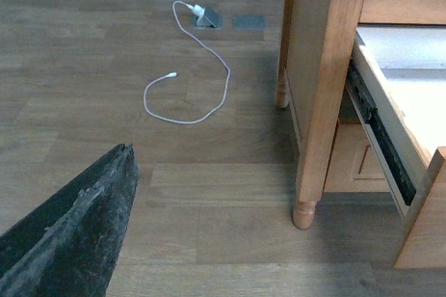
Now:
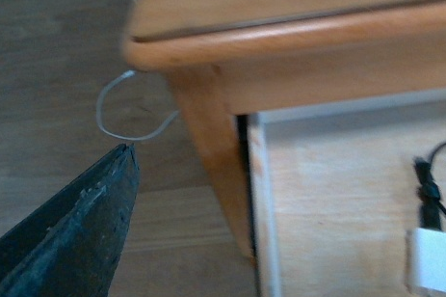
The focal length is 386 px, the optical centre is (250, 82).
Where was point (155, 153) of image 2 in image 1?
[199, 135]
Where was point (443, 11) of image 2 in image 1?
out of view
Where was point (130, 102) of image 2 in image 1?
[174, 96]
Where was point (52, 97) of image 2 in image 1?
[99, 84]
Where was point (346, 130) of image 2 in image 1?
[408, 78]
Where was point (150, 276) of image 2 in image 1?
[200, 226]
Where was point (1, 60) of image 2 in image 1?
[48, 51]
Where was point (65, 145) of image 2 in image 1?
[113, 120]
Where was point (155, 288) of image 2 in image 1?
[205, 235]
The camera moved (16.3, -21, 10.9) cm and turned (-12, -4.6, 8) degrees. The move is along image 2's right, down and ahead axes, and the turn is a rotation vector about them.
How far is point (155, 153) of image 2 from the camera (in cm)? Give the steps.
Same point in image 1: (199, 135)
Lens distortion: small
Without the rotation = (199, 135) rotated by (12, 4.6, -8) degrees = (233, 58)
Disparity in y = 58 - 153 = -95 px
Pixels from centre = 58 - 82 = -24 px
Depth = (focal length * move down - pixels from centre * move ahead) / disparity = (386 * (-21) - (-24) * 10.9) / (-95) = (-8106 - (-261.6)) / (-95) = -7844.4 / (-95) = 82.6 cm
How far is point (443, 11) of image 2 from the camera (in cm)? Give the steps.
Same point in image 1: out of view, so can't triangulate
Depth: about 23.8 cm
